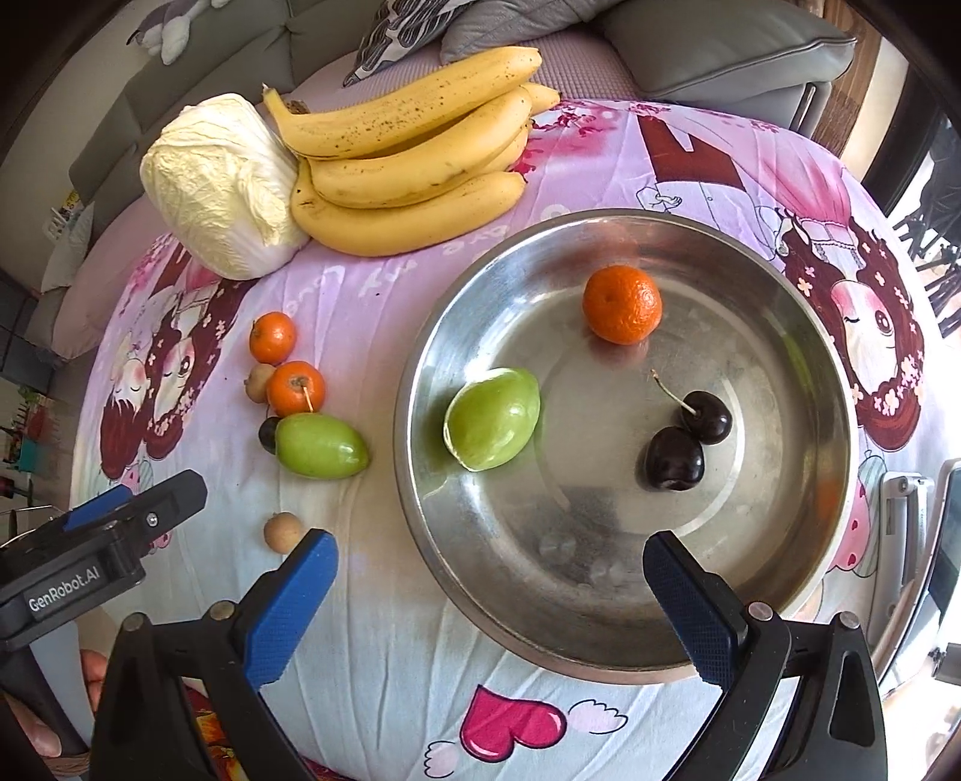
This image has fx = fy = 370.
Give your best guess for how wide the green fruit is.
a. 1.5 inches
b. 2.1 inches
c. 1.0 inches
b
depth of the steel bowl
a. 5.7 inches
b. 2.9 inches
a
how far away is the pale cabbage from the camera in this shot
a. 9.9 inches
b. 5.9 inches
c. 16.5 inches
b
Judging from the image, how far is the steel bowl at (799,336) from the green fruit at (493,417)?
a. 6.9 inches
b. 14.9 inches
a
